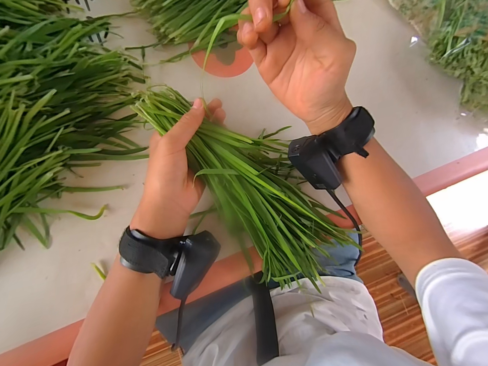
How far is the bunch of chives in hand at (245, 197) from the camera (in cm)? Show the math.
Endpoints: (162, 84), (315, 282)
Actual size: about 30.8 cm
Size in pixels = sqrt((315 - 162)^2 + (282 - 84)^2) = 250 px
Focal length: about 210 px
Depth = focal length * actual size / size in pixels = 210 * 30.8 / 250 = 25.9 cm
